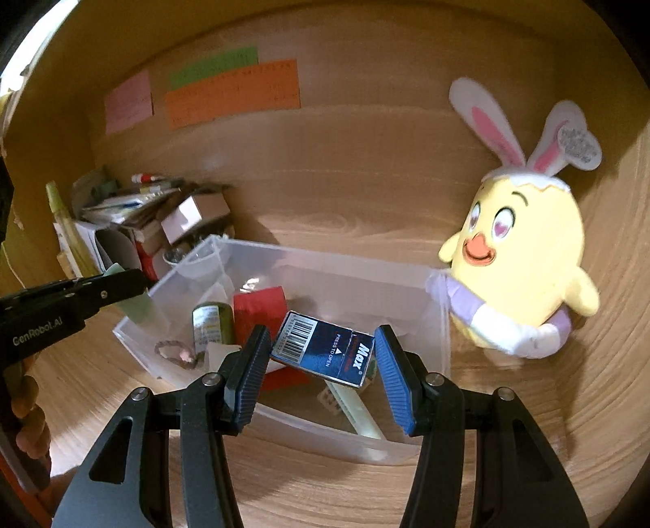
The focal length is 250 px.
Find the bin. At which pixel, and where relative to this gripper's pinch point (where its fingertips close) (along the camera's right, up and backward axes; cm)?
[441,325], offset (8.7, -0.4, -3.6)

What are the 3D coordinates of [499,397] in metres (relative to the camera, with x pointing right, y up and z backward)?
(0.060, -0.043, -0.060)

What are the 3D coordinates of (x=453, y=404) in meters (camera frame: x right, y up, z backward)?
(0.041, -0.041, -0.061)

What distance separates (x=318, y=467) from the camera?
0.484ft

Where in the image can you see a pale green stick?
(357, 410)

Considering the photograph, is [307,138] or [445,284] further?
[307,138]

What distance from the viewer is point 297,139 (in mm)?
271

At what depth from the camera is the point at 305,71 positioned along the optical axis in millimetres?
217

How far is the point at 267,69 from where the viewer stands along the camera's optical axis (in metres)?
0.220

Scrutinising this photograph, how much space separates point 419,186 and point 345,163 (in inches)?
3.65

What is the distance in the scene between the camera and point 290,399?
195mm

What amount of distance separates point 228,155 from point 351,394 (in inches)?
12.35

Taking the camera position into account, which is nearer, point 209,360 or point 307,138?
point 209,360

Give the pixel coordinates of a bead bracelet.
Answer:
[174,351]

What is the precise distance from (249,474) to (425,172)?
1.134 feet

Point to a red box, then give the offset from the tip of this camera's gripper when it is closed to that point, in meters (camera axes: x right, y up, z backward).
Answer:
[259, 308], offset (-0.061, -0.002, -0.114)

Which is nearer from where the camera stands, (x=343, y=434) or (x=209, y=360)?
(x=343, y=434)

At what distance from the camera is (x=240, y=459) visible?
15.1 centimetres

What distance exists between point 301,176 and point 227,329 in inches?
7.91

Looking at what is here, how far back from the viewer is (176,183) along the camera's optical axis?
322 millimetres

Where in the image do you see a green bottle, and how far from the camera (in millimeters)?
[211, 325], 202 millimeters

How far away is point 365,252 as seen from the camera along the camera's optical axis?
34.1 cm
